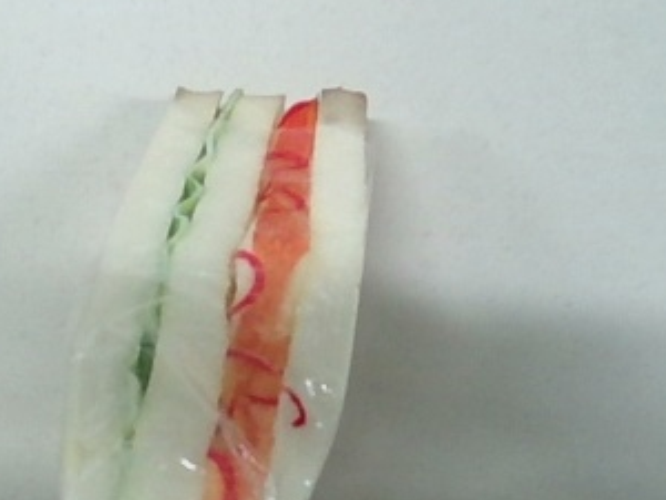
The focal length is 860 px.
### Find a sandwich and give the pixel.
<218, 374>

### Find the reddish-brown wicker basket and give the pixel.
Can't see any reddish-brown wicker basket.

